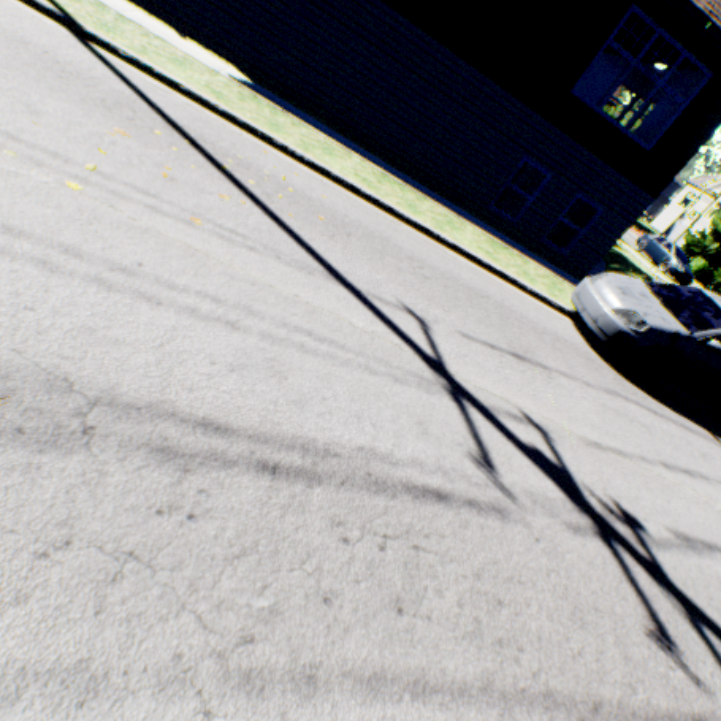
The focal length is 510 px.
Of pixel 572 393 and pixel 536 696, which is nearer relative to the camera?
pixel 536 696

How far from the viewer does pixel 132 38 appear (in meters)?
8.04

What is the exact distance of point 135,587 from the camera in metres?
1.97

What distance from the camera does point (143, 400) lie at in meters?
2.75

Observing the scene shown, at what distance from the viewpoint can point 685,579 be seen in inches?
174

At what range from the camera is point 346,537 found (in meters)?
2.74

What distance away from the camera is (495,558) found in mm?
3270

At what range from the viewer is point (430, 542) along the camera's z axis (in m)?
3.06

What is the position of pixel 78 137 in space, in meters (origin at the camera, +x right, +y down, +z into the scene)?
(-2.61, -2.05, 4.80)

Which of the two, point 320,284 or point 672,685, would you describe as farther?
point 320,284

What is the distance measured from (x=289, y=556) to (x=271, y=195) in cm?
495

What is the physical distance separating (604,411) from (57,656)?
6.64 meters

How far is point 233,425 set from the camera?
9.69ft

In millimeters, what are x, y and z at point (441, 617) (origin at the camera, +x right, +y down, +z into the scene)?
(435, 1393, 2657)

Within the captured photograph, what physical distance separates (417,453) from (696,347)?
7222 mm

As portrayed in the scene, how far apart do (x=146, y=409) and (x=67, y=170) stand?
2676mm

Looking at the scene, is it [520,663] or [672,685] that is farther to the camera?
[672,685]

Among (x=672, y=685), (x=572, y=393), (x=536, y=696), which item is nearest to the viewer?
(x=536, y=696)

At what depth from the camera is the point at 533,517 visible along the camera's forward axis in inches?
154

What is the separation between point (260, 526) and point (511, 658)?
1.56m

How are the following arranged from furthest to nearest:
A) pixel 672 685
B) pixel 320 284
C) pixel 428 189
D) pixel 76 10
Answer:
pixel 428 189
pixel 76 10
pixel 320 284
pixel 672 685

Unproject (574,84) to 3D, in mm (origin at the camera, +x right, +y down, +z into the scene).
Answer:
(5446, -6985, 13628)

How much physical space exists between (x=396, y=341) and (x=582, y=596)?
2.68m
